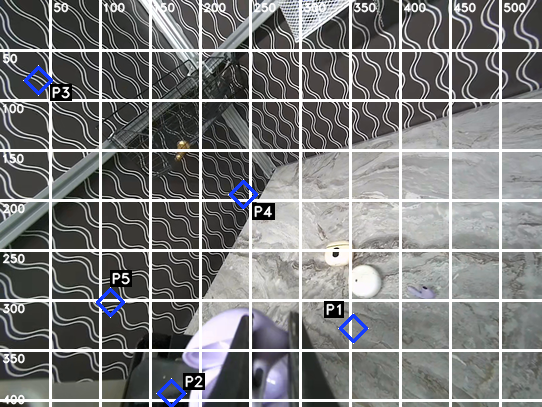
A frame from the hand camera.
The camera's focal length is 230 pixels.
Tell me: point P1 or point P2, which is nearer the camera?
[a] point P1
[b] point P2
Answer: b
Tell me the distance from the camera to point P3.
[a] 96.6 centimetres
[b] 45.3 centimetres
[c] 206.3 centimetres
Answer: b
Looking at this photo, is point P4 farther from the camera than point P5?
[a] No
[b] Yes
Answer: b
